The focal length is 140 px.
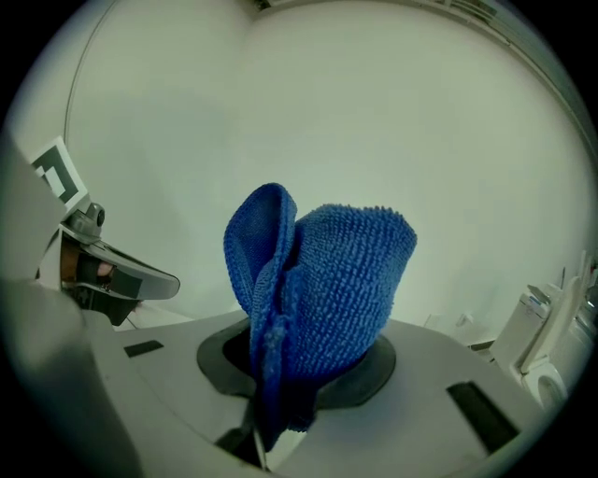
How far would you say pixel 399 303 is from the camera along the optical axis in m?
0.56

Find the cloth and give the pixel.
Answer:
[327,279]

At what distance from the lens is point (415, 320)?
561mm

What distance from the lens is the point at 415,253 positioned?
0.50 meters
